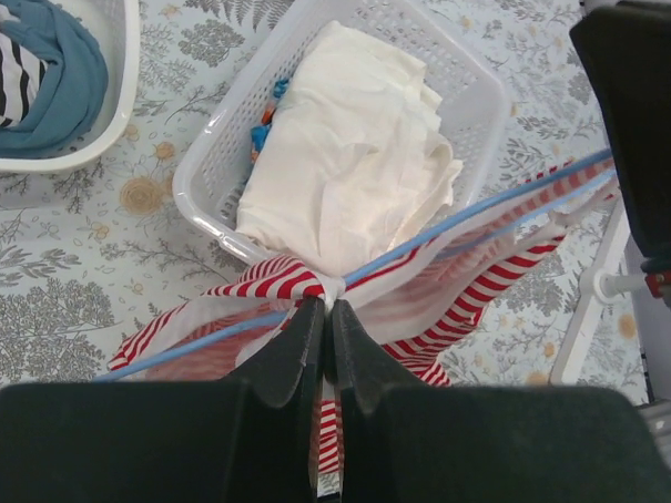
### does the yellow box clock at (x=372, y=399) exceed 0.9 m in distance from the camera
yellow box clock not found

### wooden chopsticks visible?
no

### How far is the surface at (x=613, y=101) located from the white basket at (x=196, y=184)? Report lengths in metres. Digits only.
0.324

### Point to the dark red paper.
no dark red paper in this image

